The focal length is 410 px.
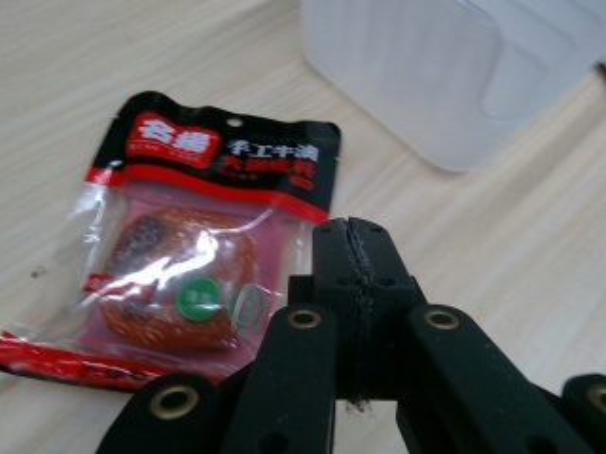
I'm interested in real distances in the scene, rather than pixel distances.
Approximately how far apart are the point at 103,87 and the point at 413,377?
0.772 ft

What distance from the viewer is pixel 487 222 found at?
208mm

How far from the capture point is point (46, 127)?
219 millimetres

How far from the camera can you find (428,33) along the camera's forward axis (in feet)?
0.536

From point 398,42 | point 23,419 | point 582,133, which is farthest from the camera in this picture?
point 582,133

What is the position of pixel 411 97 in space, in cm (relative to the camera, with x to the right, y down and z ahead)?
(5.2, -6.2, 19.4)

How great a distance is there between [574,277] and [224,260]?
0.167 m

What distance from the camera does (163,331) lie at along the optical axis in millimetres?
157

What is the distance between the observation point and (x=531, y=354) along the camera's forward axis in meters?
0.177

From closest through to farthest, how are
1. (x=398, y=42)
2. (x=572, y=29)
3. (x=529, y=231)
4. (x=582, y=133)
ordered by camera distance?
(x=398, y=42) → (x=529, y=231) → (x=582, y=133) → (x=572, y=29)

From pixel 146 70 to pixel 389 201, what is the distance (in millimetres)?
160

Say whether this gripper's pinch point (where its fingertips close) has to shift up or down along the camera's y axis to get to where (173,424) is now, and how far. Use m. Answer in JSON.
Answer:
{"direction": "down", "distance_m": 0.018}

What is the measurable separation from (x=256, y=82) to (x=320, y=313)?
0.201 m

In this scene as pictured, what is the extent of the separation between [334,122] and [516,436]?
0.204m

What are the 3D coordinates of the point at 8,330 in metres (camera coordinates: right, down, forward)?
(-0.121, 0.042, 0.170)

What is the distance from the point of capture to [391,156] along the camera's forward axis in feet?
0.734

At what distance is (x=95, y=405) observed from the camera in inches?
6.28

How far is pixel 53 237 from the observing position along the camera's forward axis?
0.190 m

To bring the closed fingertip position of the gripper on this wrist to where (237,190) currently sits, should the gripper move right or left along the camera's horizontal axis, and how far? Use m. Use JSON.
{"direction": "left", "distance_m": 0.042}

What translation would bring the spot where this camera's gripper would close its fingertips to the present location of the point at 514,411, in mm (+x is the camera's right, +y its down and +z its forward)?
(15, 16, -63)

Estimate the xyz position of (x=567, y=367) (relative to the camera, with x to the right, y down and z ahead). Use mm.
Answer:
(115, 61, 175)

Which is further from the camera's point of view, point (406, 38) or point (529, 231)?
point (529, 231)

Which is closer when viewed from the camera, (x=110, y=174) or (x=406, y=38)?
(x=406, y=38)

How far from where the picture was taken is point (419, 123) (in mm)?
202

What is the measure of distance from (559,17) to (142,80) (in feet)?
0.948

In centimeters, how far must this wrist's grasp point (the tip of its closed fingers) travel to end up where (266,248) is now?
7.1

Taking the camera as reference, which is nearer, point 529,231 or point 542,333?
point 542,333
